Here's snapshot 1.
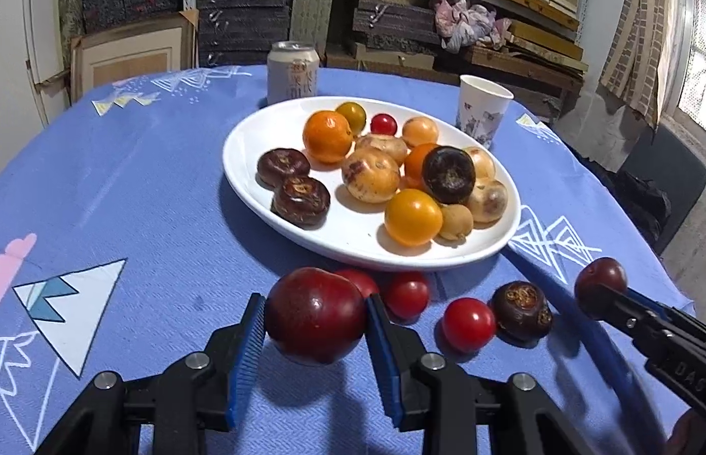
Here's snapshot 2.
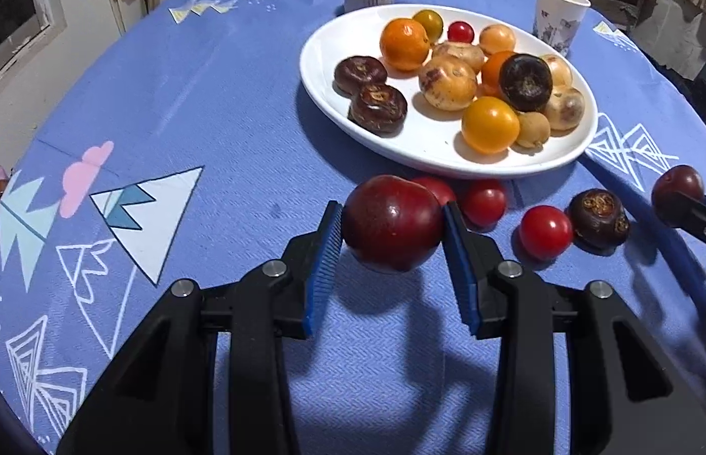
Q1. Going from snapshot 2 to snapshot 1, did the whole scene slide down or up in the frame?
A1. down

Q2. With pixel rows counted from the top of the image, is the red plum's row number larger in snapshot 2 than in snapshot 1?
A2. no

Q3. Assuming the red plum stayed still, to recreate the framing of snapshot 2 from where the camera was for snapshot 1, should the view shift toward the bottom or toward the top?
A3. toward the bottom

